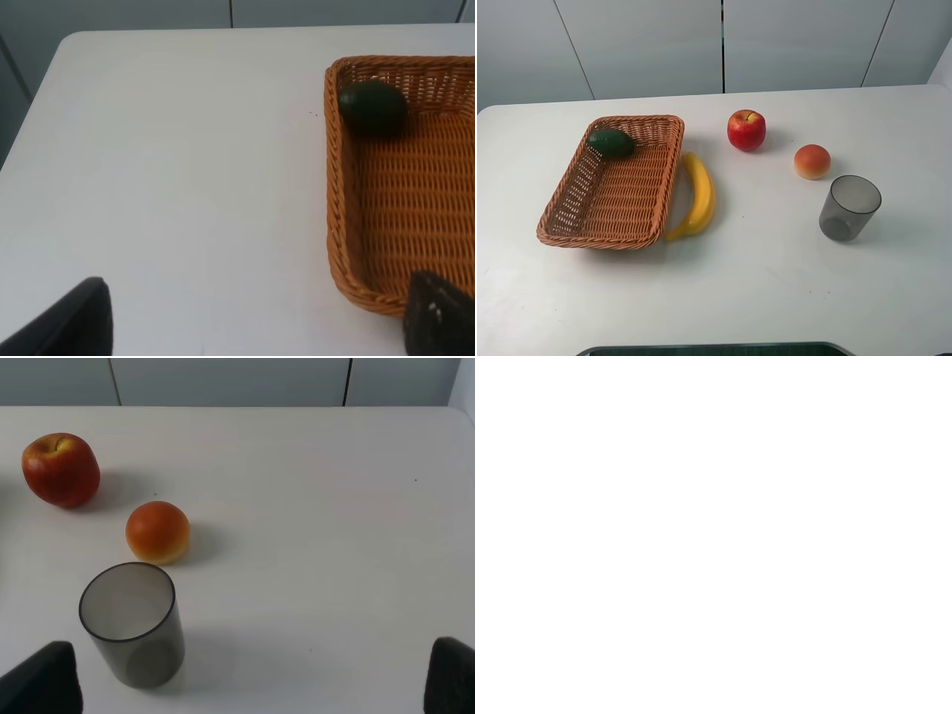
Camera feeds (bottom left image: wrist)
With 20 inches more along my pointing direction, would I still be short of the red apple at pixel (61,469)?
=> No
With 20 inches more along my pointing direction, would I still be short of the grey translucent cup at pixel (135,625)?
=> No
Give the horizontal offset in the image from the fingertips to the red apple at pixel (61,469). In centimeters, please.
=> 17.4 centimeters left, approximately.
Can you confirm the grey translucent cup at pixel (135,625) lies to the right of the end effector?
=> No
